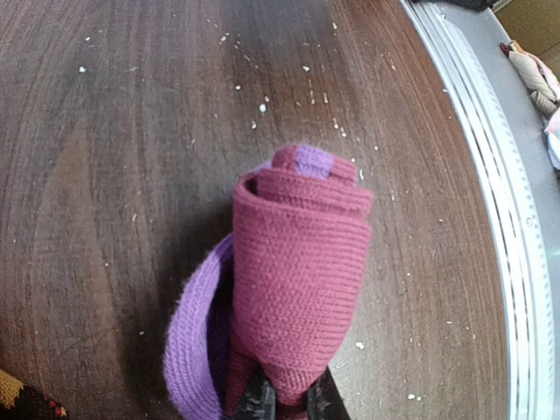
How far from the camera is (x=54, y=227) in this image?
8.5 cm

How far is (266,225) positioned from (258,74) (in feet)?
0.334

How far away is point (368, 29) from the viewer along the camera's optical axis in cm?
20.0

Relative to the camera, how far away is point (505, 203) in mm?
224

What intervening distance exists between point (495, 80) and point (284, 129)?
37.2 cm

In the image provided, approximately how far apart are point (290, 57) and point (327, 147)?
0.198 ft

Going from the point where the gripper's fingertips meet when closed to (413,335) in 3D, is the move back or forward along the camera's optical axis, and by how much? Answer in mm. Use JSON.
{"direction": "forward", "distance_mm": 47}

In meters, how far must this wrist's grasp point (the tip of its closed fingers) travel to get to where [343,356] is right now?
0.037

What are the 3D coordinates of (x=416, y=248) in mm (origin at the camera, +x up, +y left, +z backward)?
(-17, -73, -156)

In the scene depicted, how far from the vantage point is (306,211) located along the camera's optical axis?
72mm

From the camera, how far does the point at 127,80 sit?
0.110 metres

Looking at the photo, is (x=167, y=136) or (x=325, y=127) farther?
(x=325, y=127)

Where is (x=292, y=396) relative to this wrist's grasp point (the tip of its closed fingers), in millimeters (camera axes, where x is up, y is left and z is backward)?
(4, 0, 22)

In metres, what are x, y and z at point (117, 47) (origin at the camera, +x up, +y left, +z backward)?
(0.083, 0.083, -0.111)

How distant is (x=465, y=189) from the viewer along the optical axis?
0.641ft

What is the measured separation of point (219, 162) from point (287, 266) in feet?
0.214

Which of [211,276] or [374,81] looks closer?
[211,276]

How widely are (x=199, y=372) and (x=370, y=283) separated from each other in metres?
0.091

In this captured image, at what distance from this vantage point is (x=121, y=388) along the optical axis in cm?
8.2

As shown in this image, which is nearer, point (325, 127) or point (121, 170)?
point (121, 170)

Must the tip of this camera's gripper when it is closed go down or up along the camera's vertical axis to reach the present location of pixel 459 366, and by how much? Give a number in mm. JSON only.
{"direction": "down", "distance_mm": 42}

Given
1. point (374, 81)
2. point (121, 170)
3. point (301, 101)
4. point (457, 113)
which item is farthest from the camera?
point (457, 113)

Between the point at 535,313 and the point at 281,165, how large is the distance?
300 mm

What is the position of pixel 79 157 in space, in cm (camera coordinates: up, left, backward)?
(2.4, 8.2, -9.5)

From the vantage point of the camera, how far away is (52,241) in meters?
0.084

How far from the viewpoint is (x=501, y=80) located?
33.1 centimetres

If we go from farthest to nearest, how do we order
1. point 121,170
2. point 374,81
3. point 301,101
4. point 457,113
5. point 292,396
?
point 457,113
point 374,81
point 301,101
point 121,170
point 292,396
